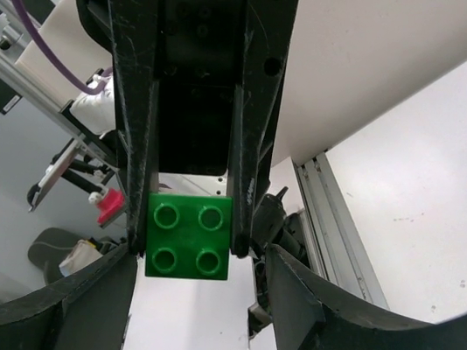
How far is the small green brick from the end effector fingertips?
26 mm.
